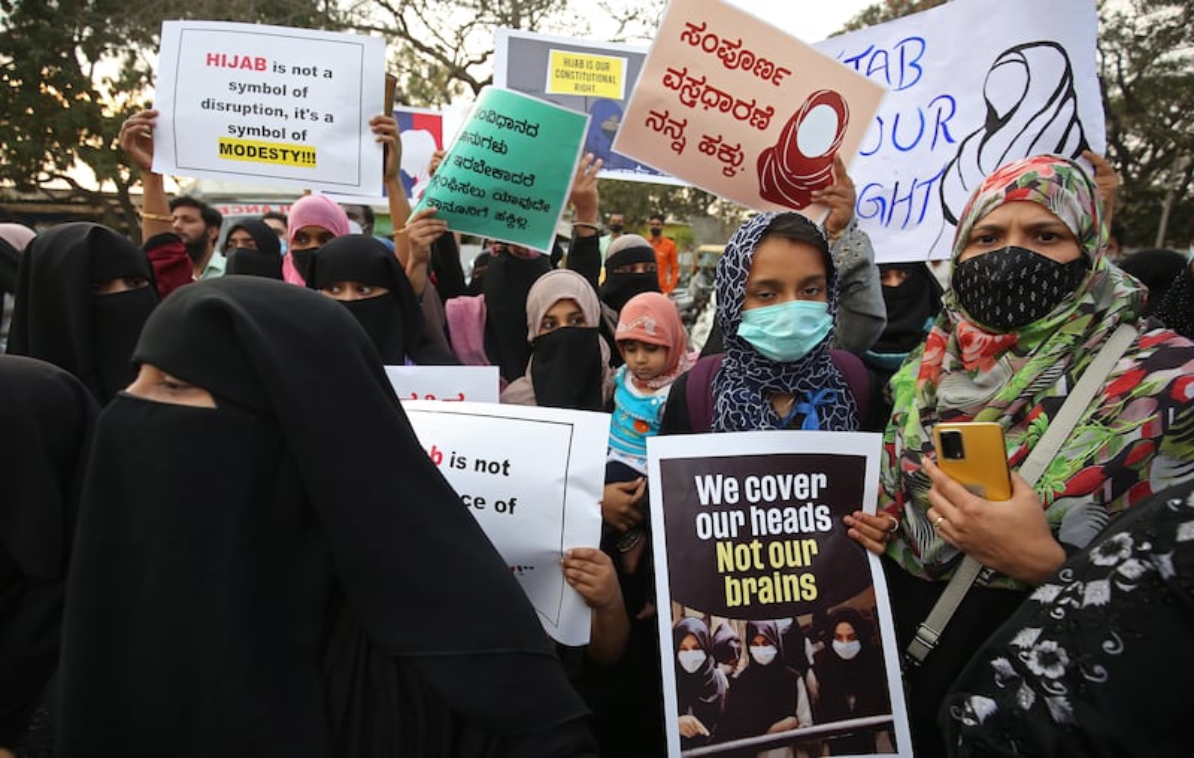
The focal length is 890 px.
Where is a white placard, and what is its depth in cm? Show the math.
Position in the image: (526, 490)
Edges: (478, 403), (588, 636)
Span in the image = sqrt((588 - 478)^2 + (636 - 403)^2) = 258 px
Physical span: about 32.8 cm
Distance from the camera = focal length * physical span / span in the image = 890 * 32.8 / 258 = 113.1 cm
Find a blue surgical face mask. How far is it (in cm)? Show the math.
Position in the image: (785, 329)
Edges: (738, 334), (832, 321)
Span in the image = sqrt((832 - 738)^2 + (334 - 321)^2) = 95 px
Physical span: about 13.0 cm
Distance from the camera = focal length * physical span / span in the image = 890 * 13.0 / 95 = 121.8 cm
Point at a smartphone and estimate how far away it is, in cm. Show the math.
Position in the image: (975, 457)
Edges: (945, 424), (1011, 497)
Span in the image = sqrt((1011 - 945)^2 + (497 - 424)^2) = 98 px
Physical span: about 10.4 cm
Distance from the camera = focal length * physical span / span in the image = 890 * 10.4 / 98 = 94.4 cm
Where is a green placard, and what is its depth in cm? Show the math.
Position in the image: (509, 169)
Edges: (461, 232), (557, 106)
Span in the image = sqrt((557 - 461)^2 + (232 - 106)^2) = 158 px
Physical span: about 33.0 cm
Distance from the camera = focal length * physical span / span in the image = 890 * 33.0 / 158 = 185.9 cm
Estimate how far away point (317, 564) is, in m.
0.880
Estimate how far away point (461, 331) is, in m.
2.206
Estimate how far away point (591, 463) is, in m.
1.124
